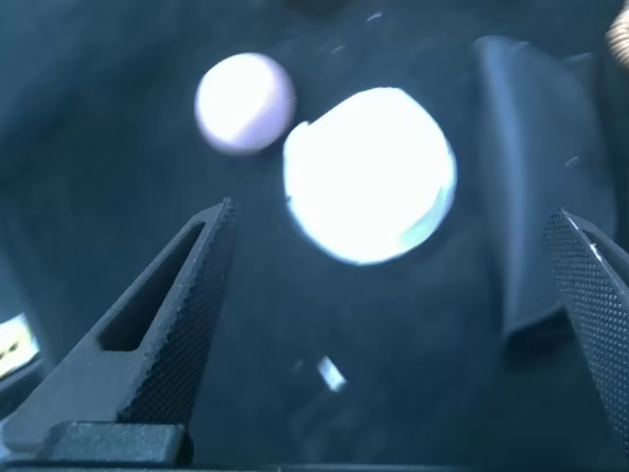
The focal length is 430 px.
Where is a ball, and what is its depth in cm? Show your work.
Position in the image: (247, 91)
Edges: (245, 54), (245, 154)
Apparent span = 154 − 54 = 100 px
Real span ≈ 7.2 cm
Distance = focal length × real span ÷ apparent span = 430 × 7.2 ÷ 100 = 31.0 cm
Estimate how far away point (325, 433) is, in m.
0.262
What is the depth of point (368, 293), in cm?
27.5
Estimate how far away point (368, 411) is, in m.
0.257
